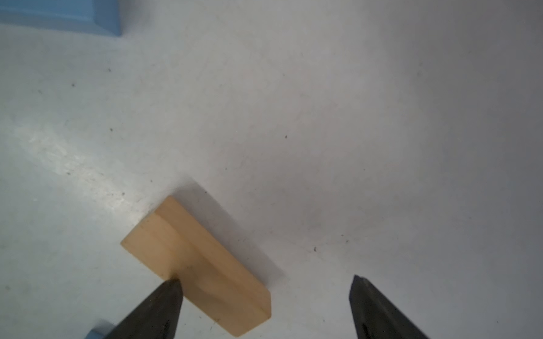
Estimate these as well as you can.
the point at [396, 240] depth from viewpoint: 12.1 cm.
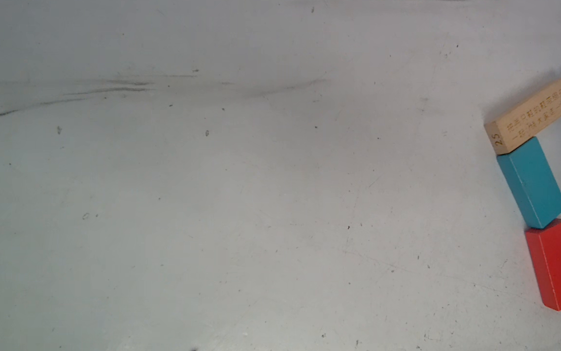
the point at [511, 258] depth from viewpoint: 22.2 cm.
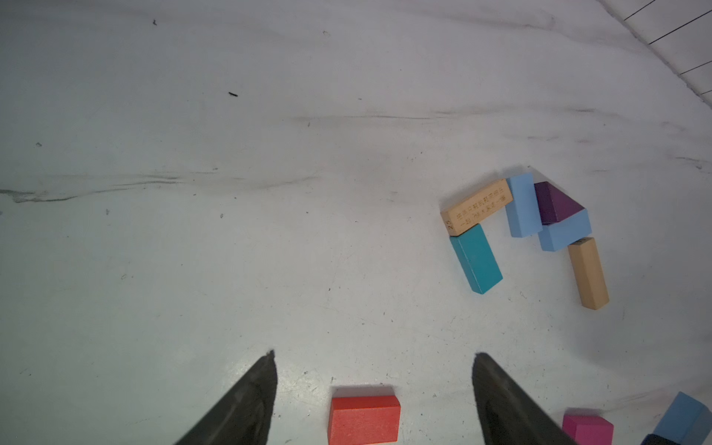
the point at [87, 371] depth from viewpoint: 17.1 cm.
